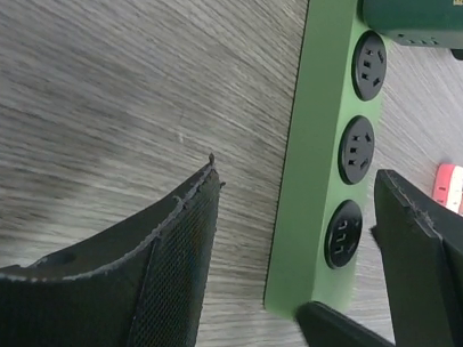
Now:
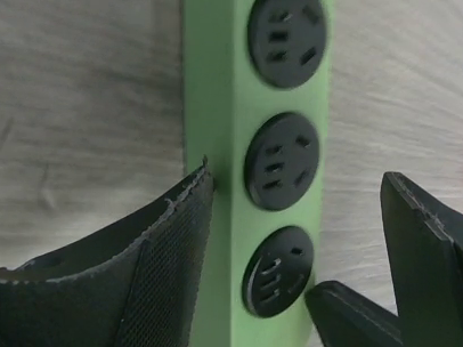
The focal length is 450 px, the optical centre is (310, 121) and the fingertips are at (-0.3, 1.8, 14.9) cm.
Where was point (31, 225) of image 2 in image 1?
[167, 152]
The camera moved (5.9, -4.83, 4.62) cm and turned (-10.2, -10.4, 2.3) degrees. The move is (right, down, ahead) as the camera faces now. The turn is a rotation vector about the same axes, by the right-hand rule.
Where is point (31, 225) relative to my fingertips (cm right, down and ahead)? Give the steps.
In image 1: (167, 152)
Lens distortion: small
Corrected for the turn = (167, 152) rotated by (10.2, 10.4, -2.3) degrees = (253, 76)
Shift in x = 253 − 31 = 222 px
Pixels from centre = 253 − 310 = -57 px
Depth = (focal length × move right − pixels from centre × move ahead) / shift = (450 × 5.9 − (-57) × 4.62) / 222 = (2655 − (-263.34)) / 222 = 2918.34 / 222 = 13.1 cm
Right of the camera = (x − centre x) × depth / focal length = (31 − 310) × 13.1 / 450 = -8.1 cm
Down from the camera = (y − centre y) × depth / focal length = (225 − 121) × 13.1 / 450 = 3.0 cm
Offset = (right, down, depth) − fingertips = (-8.1, 3.0, 13.1) − (-0.3, 1.8, 14.9) = (-7.8, 1.2, -1.8) cm
Between the fingers? no
